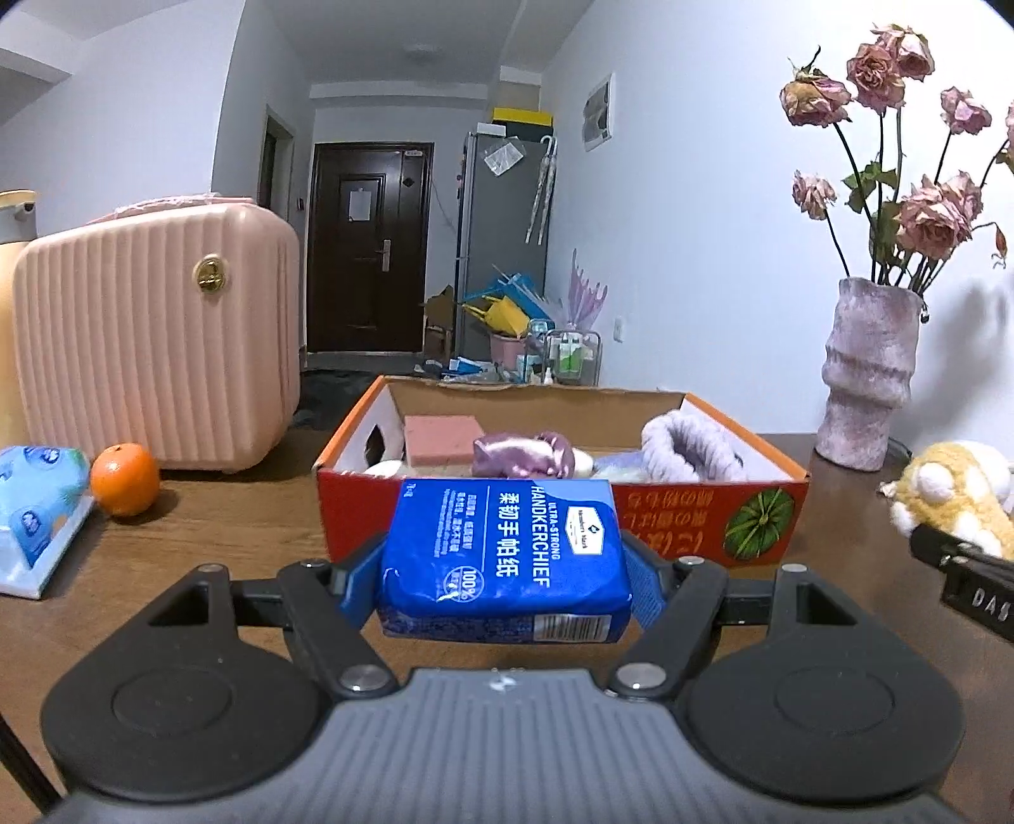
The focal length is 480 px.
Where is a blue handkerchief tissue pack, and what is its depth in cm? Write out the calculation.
Pixel: (504, 555)
Opposite edges: (382, 558), (624, 564)
Size in the image = √((624 - 382)² + (564 - 558)²) = 242 px
Actual size ≈ 6.7 cm
Depth = focal length · actual size / size in the image = 480 · 6.7 / 242 = 13.3 cm
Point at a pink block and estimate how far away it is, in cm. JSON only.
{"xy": [441, 438], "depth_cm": 42.0}
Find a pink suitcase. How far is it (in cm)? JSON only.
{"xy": [159, 336], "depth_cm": 31.0}
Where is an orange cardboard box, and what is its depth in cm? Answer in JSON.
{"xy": [685, 517], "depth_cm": 27.9}
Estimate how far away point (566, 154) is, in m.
2.443
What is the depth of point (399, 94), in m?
3.563
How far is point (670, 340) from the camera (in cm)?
145.1
